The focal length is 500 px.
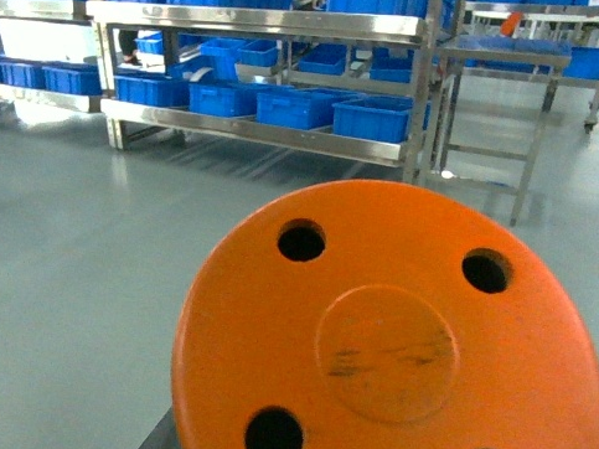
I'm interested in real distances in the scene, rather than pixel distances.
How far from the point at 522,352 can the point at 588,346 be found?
0.037 ft

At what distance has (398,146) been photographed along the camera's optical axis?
2415mm

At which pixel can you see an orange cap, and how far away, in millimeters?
(392, 366), 77 millimeters

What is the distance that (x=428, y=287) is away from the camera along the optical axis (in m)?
0.085

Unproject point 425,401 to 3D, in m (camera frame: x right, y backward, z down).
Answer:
(0.019, -0.076, 0.027)

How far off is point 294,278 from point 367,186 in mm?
22

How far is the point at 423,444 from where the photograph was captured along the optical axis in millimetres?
73

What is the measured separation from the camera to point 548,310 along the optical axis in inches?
3.31

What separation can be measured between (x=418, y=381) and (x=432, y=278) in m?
0.018

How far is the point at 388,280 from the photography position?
0.279 feet

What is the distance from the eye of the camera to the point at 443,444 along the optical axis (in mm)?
73

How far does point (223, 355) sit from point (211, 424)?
1.1 centimetres

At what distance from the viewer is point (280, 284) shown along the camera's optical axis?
8.4cm

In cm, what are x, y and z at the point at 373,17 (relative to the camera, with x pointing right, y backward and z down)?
(31.2, -221.2, -87.4)

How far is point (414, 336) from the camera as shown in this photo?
0.080 meters
